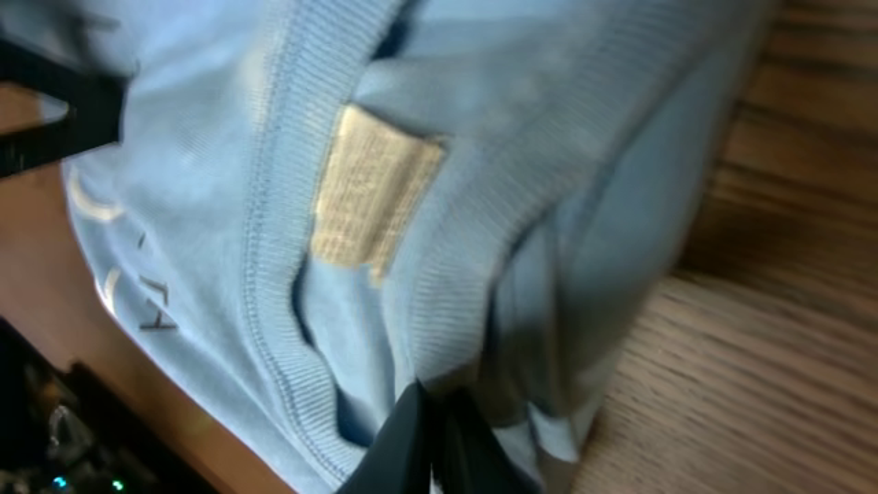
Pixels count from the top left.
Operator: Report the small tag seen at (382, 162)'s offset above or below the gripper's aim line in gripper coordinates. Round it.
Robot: Up by 2 in.
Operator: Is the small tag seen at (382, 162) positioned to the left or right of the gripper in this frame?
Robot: Left.
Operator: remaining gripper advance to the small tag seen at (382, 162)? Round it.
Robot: 1 in.
